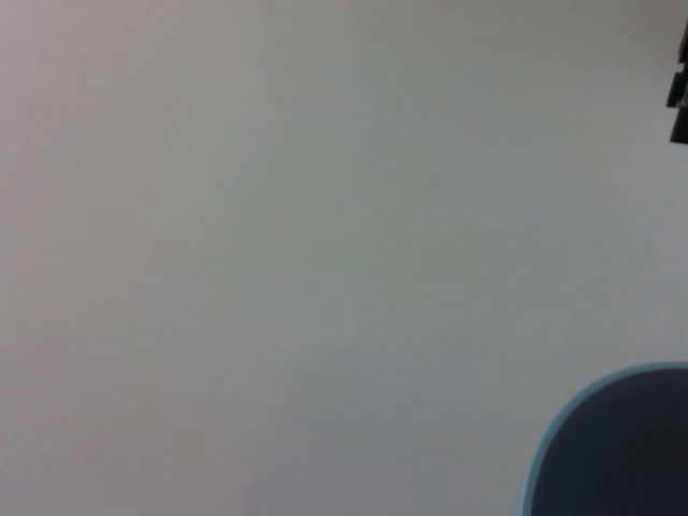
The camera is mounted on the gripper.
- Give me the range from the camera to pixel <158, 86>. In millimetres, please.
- Somewhere near 592 mm.
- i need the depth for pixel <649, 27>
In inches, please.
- About 27.6 in from the camera.
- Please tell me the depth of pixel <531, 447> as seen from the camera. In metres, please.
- I'd estimate 0.421 m.
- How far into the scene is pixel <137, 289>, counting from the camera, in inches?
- Close to 18.6 in.
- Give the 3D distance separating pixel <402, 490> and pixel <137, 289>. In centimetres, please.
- It's about 23.0 cm.
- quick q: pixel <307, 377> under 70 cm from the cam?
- yes
